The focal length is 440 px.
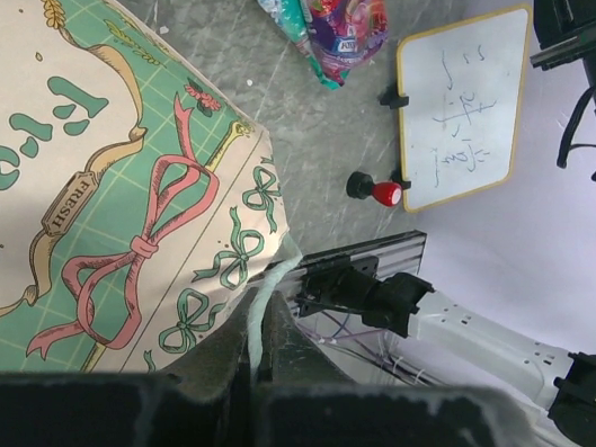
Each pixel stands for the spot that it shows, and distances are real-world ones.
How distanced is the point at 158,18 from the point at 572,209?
70.7 centimetres

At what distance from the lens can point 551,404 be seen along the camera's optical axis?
49.9 cm

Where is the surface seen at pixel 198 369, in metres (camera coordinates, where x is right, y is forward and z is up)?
(-0.018, 0.078, -0.026)

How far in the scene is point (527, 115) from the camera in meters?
0.783

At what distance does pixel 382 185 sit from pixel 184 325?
51.7cm

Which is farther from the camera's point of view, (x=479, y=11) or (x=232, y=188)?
(x=479, y=11)

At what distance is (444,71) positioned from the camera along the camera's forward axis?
66.1cm

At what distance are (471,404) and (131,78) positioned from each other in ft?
0.558

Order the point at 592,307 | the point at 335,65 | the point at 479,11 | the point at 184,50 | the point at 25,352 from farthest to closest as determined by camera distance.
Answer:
the point at 479,11
the point at 592,307
the point at 335,65
the point at 184,50
the point at 25,352

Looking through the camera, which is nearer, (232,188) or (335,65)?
(232,188)

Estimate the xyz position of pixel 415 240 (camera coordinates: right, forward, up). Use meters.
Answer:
(0.239, 0.908, -0.035)

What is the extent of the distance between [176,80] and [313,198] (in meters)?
0.447

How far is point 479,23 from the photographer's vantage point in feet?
2.093

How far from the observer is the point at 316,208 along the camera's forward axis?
2.076 ft

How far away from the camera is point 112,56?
168 millimetres

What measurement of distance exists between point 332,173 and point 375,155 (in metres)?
0.108

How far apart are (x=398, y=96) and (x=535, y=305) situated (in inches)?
18.46

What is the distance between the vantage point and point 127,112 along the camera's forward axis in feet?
0.533

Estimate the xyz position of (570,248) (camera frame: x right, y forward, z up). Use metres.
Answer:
(0.467, 0.761, -0.043)

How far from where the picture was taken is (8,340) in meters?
0.147

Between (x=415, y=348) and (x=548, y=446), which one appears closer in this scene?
(x=548, y=446)

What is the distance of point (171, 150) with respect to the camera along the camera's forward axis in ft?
0.551

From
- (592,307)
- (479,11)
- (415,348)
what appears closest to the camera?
(592,307)
